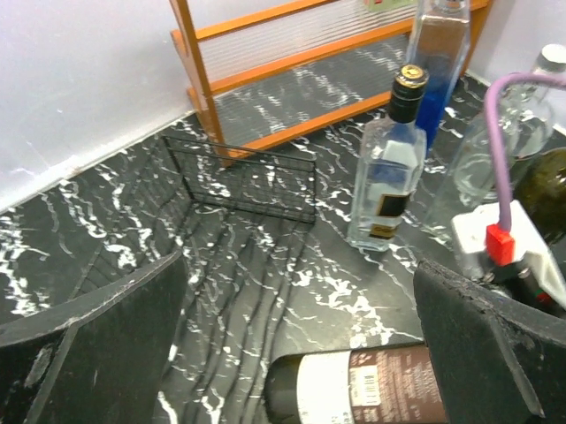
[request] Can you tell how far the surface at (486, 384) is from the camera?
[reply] Approx. 8.6 cm.
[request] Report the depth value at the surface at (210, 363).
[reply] Approx. 47.3 cm.
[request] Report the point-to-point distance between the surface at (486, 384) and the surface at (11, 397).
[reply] Approx. 9.5 cm.
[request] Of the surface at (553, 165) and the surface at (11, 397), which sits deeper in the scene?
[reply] The surface at (553, 165).
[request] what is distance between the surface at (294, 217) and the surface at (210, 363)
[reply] Approx. 23.2 cm.
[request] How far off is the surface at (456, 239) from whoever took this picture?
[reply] Approx. 25.1 cm.
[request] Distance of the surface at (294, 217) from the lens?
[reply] Approx. 57.9 cm.
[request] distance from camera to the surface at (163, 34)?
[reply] Approx. 61.5 cm.
